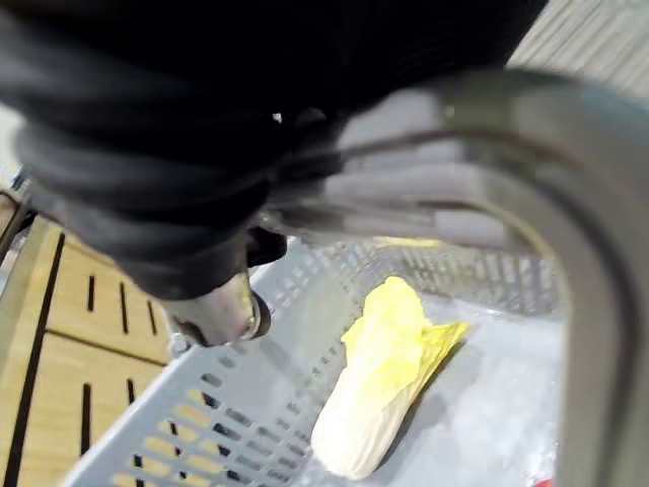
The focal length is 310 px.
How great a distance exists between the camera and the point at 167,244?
0.060m

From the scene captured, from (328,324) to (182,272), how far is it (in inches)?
9.50

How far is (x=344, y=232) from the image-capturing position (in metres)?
0.080

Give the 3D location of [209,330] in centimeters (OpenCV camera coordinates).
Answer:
(-3.1, 2.1, 8.8)

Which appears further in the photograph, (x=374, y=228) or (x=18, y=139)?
(x=374, y=228)

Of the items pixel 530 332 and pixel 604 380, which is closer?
pixel 604 380

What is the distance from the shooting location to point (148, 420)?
0.698 ft

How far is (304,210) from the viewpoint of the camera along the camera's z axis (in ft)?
0.250

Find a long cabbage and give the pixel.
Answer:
(381, 386)

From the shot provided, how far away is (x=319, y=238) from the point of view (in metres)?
0.089

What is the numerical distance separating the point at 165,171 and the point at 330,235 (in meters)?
0.045

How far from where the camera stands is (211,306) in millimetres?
80

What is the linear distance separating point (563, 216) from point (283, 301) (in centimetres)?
24.8

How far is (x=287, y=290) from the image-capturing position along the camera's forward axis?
0.286m

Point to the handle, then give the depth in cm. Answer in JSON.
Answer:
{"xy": [599, 303], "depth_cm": 4.9}

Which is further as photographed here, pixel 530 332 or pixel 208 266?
pixel 530 332

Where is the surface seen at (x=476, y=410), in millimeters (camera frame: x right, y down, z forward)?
(129, 125, 249)

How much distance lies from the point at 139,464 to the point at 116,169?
24.1cm

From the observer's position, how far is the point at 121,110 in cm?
4.4
